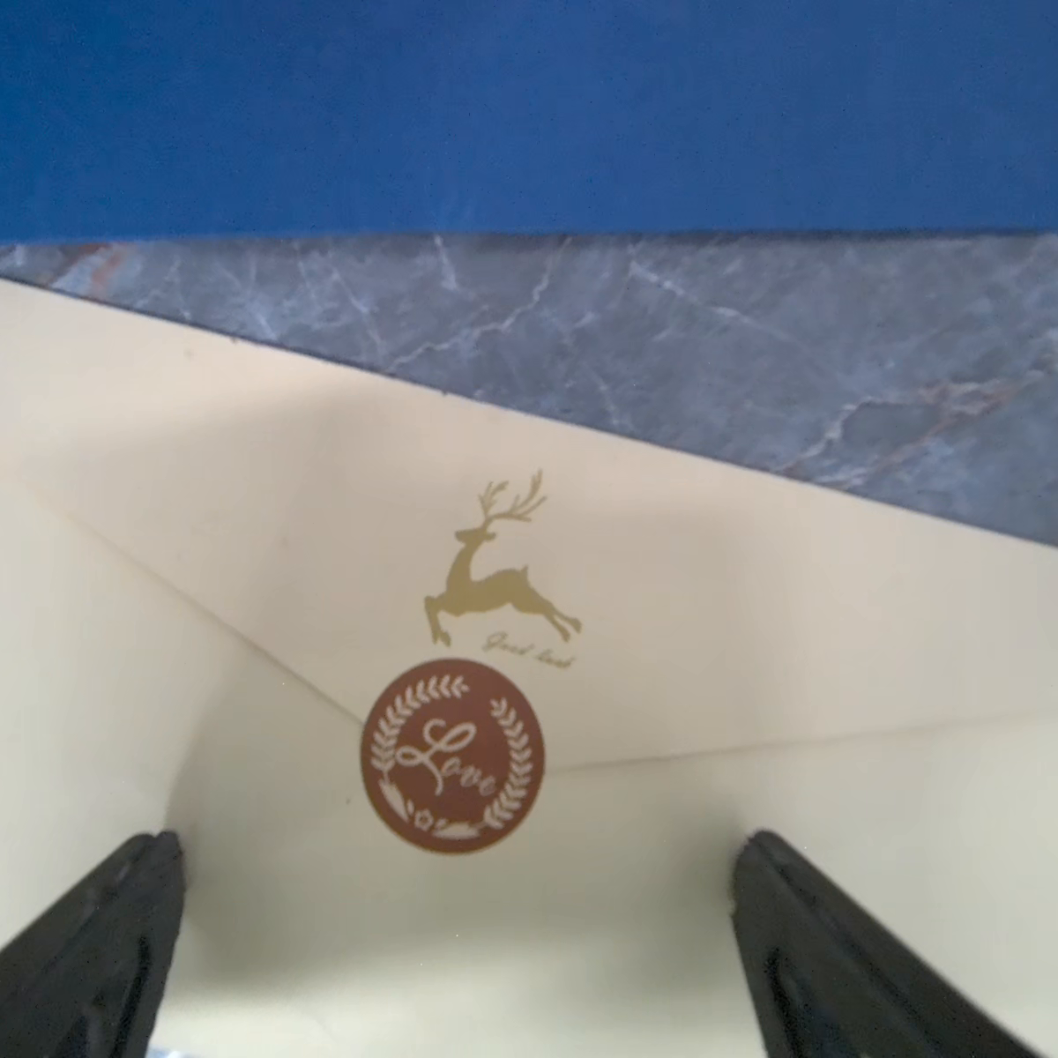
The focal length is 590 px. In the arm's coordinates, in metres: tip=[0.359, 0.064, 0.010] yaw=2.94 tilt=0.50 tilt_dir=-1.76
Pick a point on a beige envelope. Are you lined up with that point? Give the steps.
Beige envelope: pixel (266, 640)
Spot straight below the gripper: (460, 855)
Offset right in the image ≈ -0.032 m
Offset up in the image ≈ 0.032 m
Image right, in the arm's axes = (cos(yaw), sin(yaw)) = (cos(2.94), sin(2.94)) = (-0.980, 0.200)
Image up, in the arm's axes = (-sin(yaw), cos(yaw)) = (-0.200, -0.980)
Move = offset right · image right + offset up · image up = -0.032 · (-0.980, 0.200) + 0.032 · (-0.200, -0.980) = (0.025, -0.038) m
Target = tip + move = (0.359, 0.064) + (0.025, -0.038) = (0.384, 0.026) m
Length of the move = √(0.025² + (-0.038)²) = 0.045 m
Lined up (within 0.02 m)? 0.045 ≥ 0.02, so no
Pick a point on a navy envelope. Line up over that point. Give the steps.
Navy envelope: pixel (452, 118)
Spot straight below the gripper: (460, 855)
Offset right in the image ≈ -0.002 m
Offset up in the image ≈ 0.112 m
Image right, in the arm's axes = (cos(yaw), sin(yaw)) = (cos(2.94), sin(2.94)) = (-0.980, 0.200)
Image up, in the arm's axes = (-sin(yaw), cos(yaw)) = (-0.200, -0.980)
Move = offset right · image right + offset up · image up = -0.002 · (-0.980, 0.200) + 0.112 · (-0.200, -0.980) = (-0.020, -0.110) m
Target = tip + move = (0.359, 0.064) + (-0.020, -0.110) = (0.339, -0.046) m
Length of the move = √((-0.020)² + (-0.110)²) = 0.112 m
Lined up before moving (within 0.02 m)? 0.112 ≥ 0.02, so no
